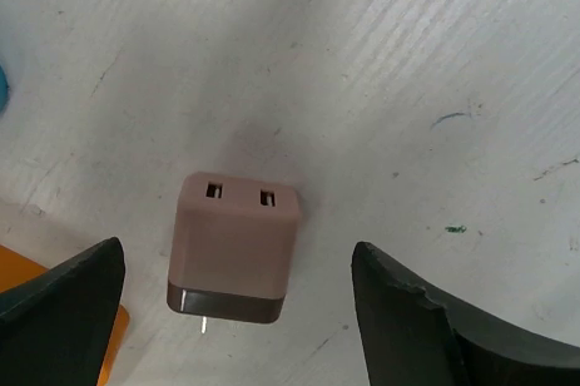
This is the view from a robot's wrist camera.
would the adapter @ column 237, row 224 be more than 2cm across yes
